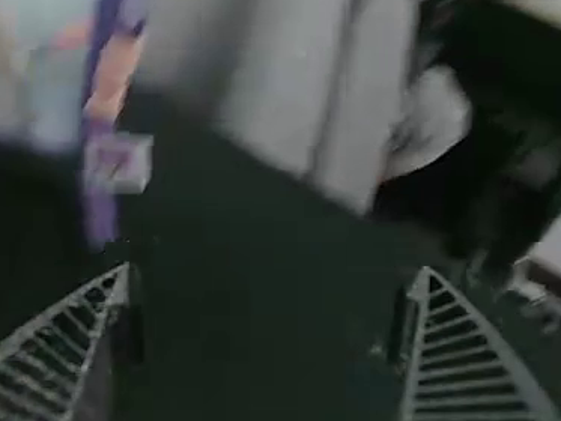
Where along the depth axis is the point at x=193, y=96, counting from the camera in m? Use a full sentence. In camera coordinates, the point at x=193, y=96 has a depth of 0.780 m.
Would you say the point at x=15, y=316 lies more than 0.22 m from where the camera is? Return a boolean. True
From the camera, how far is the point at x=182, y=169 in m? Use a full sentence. The z-distance from the camera to the point at x=182, y=169 is 0.448 m.
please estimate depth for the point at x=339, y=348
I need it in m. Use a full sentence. The distance from the camera to the point at x=339, y=348 comes out to 0.397 m.
